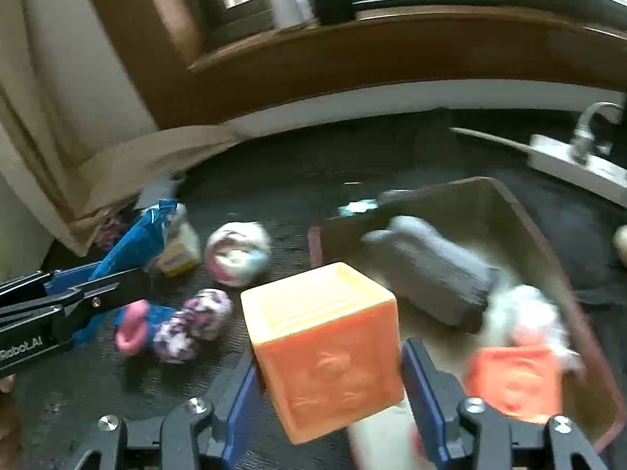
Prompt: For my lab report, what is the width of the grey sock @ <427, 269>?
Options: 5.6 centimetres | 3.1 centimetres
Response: 5.6 centimetres

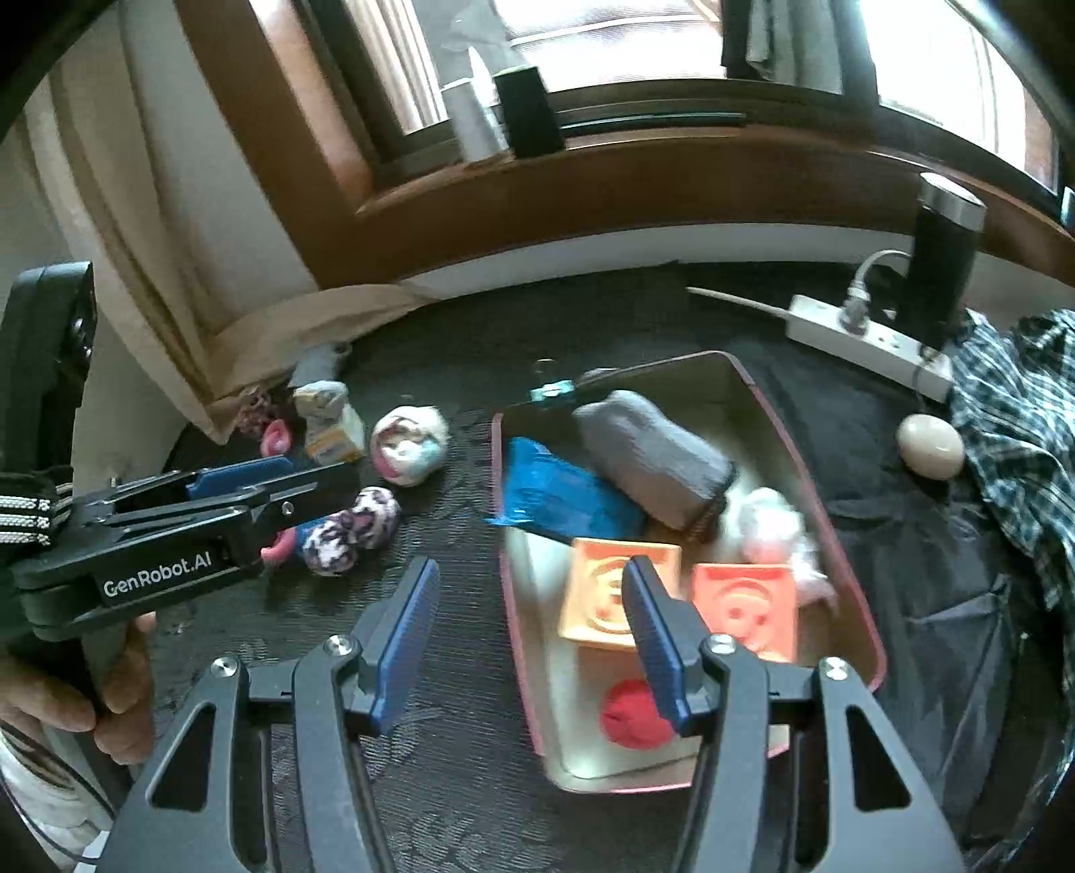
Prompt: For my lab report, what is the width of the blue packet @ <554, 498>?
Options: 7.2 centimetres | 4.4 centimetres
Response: 4.4 centimetres

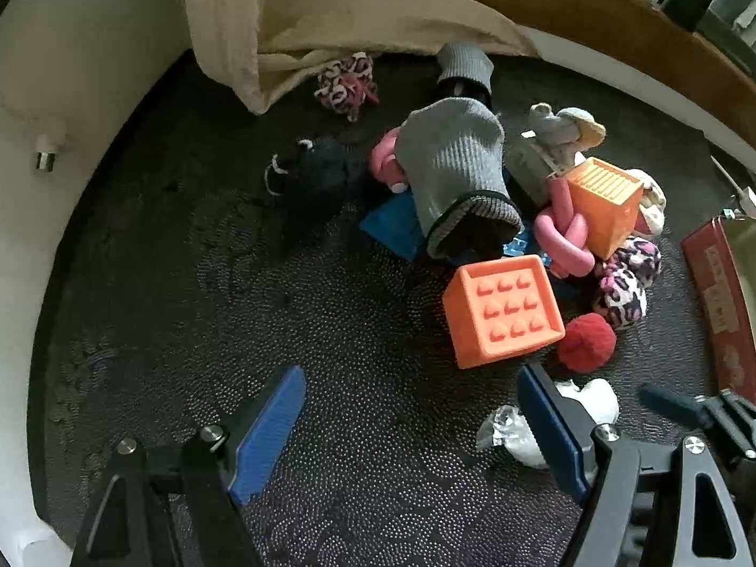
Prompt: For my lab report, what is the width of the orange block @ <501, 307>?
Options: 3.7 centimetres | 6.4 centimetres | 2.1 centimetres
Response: 6.4 centimetres

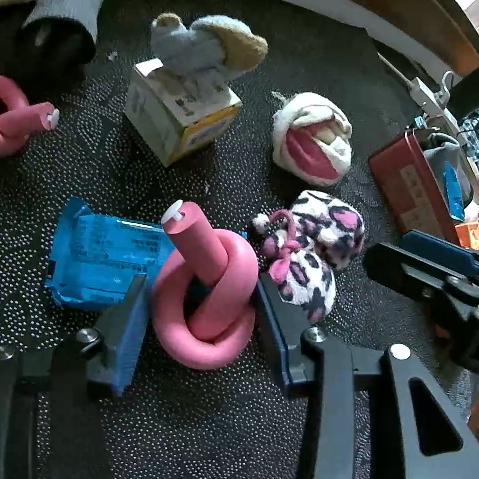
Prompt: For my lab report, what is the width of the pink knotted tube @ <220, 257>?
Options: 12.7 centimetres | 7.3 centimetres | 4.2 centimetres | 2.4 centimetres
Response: 4.2 centimetres

